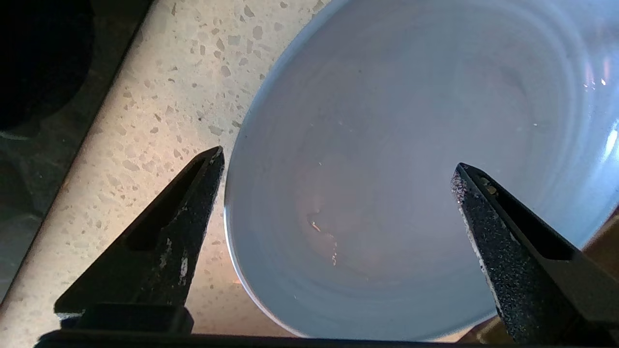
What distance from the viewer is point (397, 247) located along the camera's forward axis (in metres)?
0.180

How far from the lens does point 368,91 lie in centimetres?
13.5

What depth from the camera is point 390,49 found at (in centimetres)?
12.8

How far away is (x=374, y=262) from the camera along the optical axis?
0.585 feet

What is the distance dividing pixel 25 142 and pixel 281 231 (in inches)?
4.06

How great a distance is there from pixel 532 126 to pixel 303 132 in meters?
0.126

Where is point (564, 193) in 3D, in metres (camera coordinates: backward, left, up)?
(-0.175, -0.143, -0.009)

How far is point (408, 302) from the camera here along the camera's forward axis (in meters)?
0.184

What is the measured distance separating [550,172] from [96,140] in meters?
0.225

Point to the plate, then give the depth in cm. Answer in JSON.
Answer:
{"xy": [387, 121], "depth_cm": 14.5}

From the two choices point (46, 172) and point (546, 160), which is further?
point (546, 160)

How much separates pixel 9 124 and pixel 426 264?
0.205 meters

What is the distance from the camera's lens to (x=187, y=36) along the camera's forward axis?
11.1cm

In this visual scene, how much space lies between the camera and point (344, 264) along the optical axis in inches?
6.75

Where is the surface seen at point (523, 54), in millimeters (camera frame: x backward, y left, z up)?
(-146, -100, 58)

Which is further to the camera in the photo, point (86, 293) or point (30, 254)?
point (30, 254)

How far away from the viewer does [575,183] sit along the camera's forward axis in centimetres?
17.2
